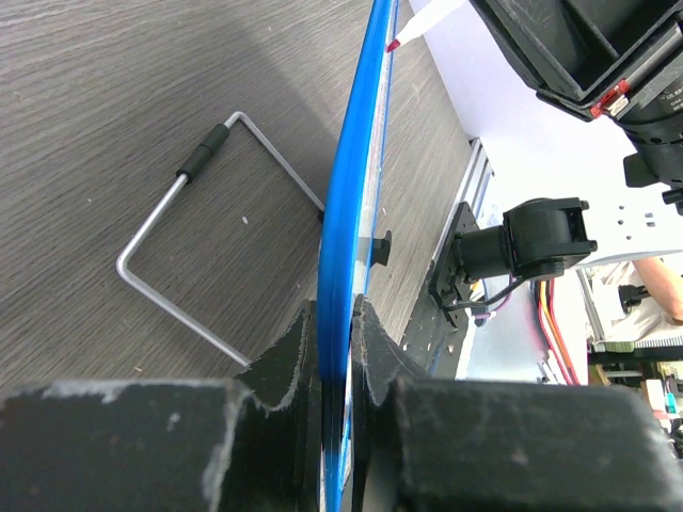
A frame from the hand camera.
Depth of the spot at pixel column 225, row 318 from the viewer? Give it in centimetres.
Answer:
Roughly 24.5 cm from the viewpoint.
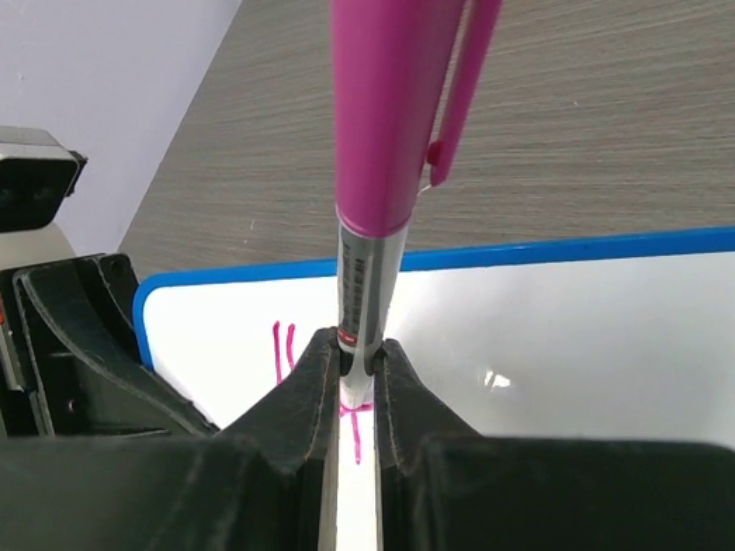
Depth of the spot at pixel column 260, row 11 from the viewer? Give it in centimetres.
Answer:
Roughly 69.1 cm from the viewpoint.
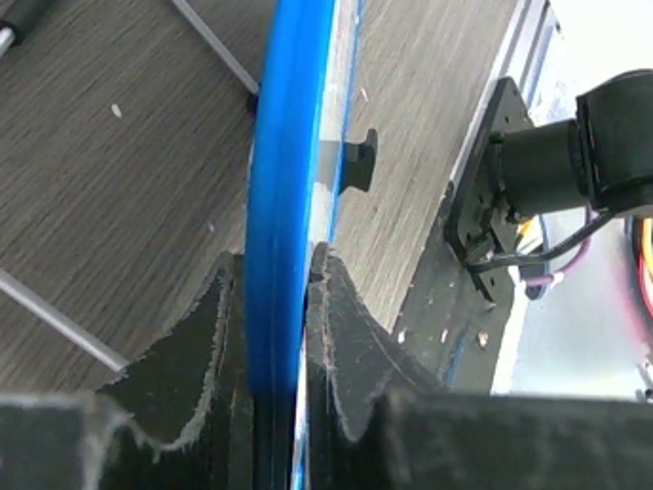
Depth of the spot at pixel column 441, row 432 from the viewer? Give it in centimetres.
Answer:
Roughly 3.5 cm from the viewpoint.
